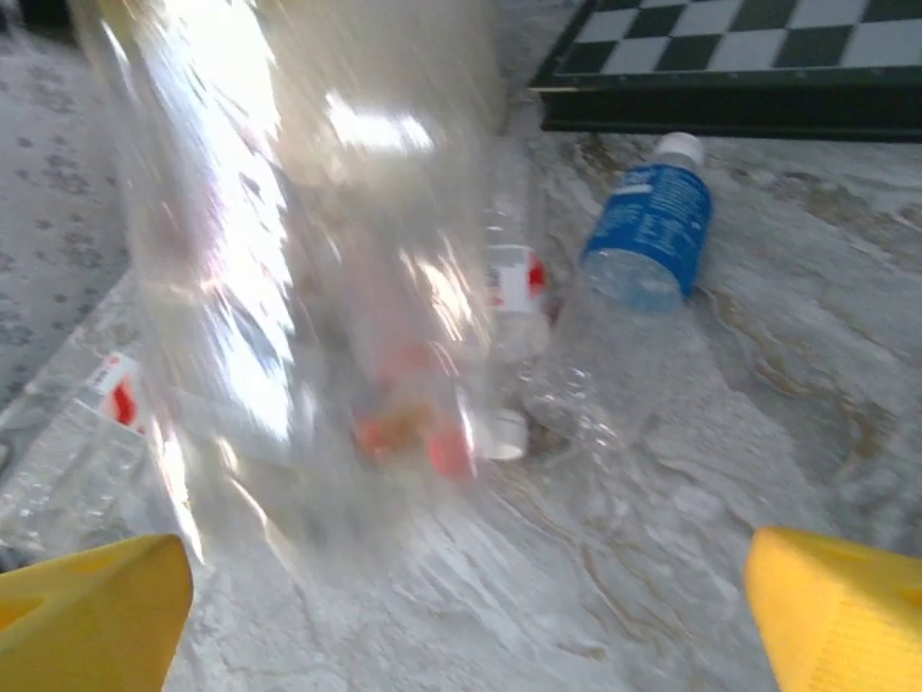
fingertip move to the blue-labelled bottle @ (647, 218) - right 10.3 centimetres; up 0.3 centimetres; forward 24.3 centimetres
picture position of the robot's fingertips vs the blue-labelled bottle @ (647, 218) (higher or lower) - lower
